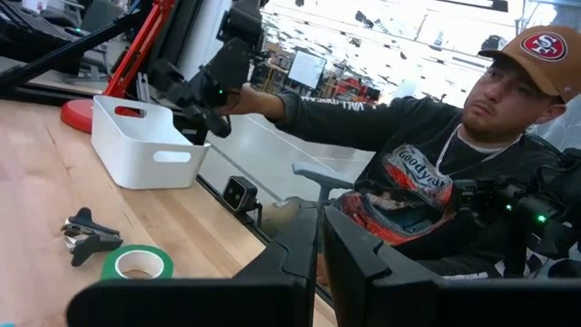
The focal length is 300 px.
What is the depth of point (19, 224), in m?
0.28
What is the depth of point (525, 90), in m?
0.45
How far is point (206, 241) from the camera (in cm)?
37.9
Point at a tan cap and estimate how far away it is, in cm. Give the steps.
Location: (543, 48)
Endpoints: (529, 73), (557, 26)
Size in pixels = sqrt((557 - 529)**2 + (73 - 26)**2) = 55 px
Actual size ~ 8.1 cm
Distance = focal length * actual size / size in pixels = 300 * 8.1 / 55 = 44.2 cm
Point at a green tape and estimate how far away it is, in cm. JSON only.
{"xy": [133, 258], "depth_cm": 29.5}
